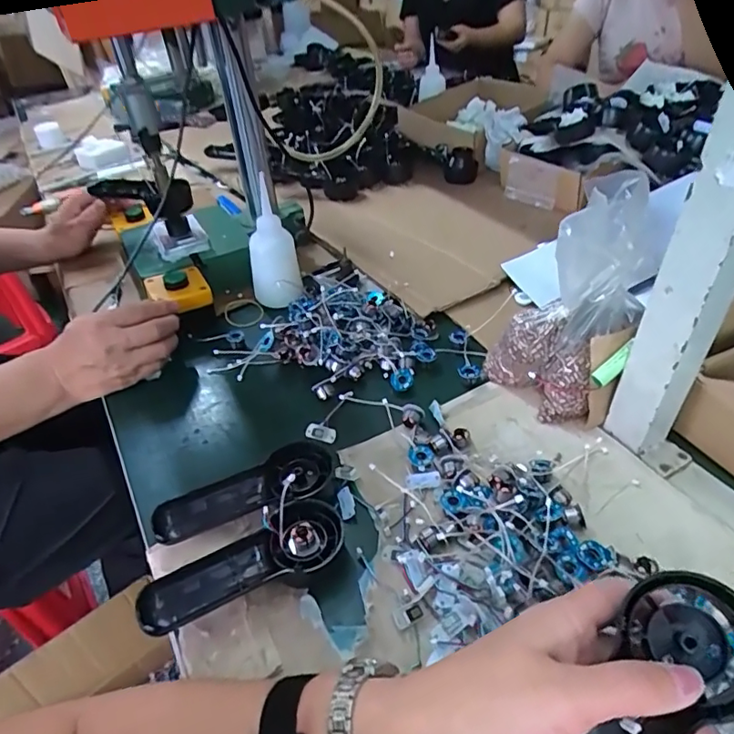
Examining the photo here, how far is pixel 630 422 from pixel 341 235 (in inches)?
21.51

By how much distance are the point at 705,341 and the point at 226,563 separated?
402mm

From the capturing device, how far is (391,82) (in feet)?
4.82

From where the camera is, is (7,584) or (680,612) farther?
(7,584)

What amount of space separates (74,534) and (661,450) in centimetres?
71.3

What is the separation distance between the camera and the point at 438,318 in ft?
2.15

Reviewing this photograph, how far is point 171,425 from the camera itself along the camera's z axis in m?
0.56

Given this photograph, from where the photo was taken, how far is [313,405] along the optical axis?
55.1 centimetres

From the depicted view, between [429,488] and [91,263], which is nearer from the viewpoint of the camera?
[429,488]

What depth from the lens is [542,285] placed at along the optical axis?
0.71 metres

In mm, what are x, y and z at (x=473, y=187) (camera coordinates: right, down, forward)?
(197, -333, 990)

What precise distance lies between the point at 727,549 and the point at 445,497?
8.47 inches

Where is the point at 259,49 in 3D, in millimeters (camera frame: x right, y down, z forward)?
(-144, -427, 719)

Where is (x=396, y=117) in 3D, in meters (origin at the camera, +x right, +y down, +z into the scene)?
(0.063, -0.534, 1.142)

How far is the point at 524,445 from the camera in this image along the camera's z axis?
0.50 meters

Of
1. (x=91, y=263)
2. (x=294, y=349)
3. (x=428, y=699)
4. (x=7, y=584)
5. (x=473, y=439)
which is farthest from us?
(x=91, y=263)

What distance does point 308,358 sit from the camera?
58.4 cm

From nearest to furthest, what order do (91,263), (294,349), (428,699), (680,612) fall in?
(428,699), (680,612), (294,349), (91,263)

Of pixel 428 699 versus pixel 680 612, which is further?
pixel 680 612

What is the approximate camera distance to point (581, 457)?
476 mm

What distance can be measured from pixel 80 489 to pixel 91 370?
0.830 feet

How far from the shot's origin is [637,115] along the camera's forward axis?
2.676 ft

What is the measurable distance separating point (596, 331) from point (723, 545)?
0.20m
